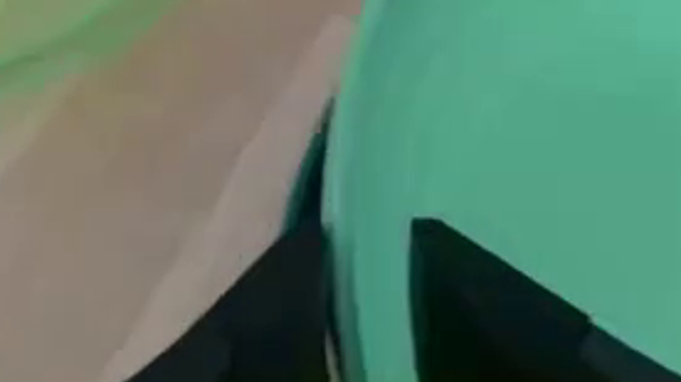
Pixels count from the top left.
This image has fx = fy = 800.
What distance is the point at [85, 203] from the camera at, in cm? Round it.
I'd estimate 19 centimetres.

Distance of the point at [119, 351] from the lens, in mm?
Looks like 181 millimetres.

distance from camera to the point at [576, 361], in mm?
Maybe 70 millimetres.

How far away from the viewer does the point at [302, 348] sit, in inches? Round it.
Approximately 3 inches.

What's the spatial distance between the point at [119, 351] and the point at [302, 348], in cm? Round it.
Around 12 centimetres, point to point.

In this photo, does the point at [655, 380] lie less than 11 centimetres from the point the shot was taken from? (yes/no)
Yes

